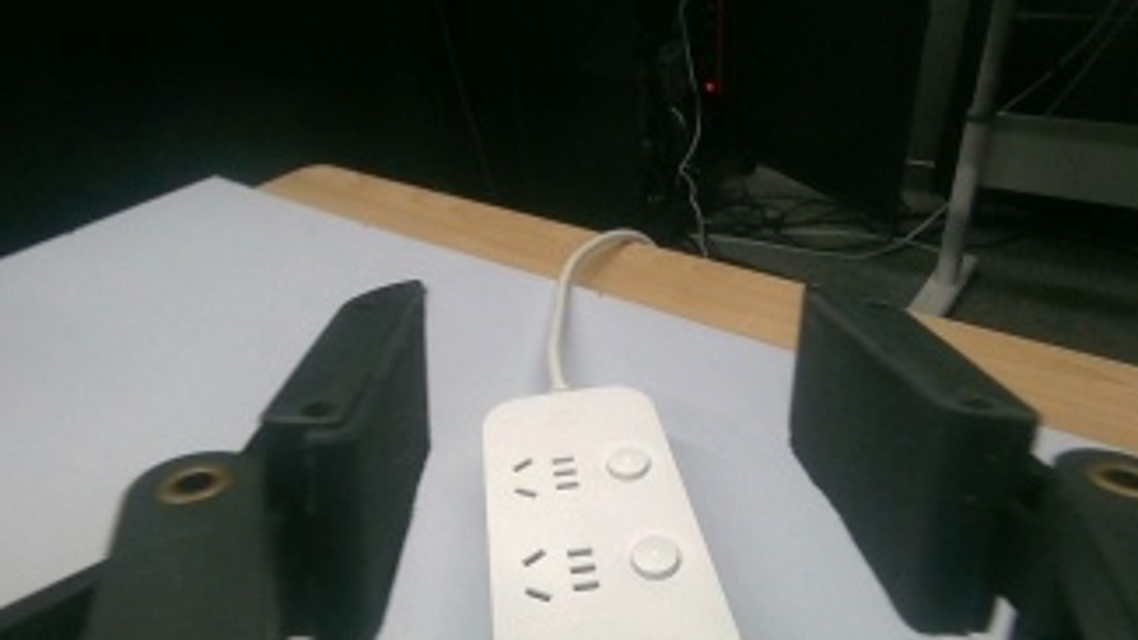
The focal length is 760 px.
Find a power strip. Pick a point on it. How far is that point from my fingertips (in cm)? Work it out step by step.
Where the fingertips would meet: at (592, 348), depth ≈ 11.2 cm
Power strip: at (618, 631), depth ≈ 21.0 cm
Forward = object depth − fingertip depth = 21.0 − 11.2 = 9.8 cm
Right of the fingertips ≈ 1.5 cm
Down from the fingertips ≈ 8.6 cm
Straight-line distance = √(forward² + right² + down²) = √(9.8² + 1.5² + 8.6²) = 13.1 cm
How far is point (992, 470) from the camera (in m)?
0.072
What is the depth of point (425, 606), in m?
0.259
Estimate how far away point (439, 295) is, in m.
0.450
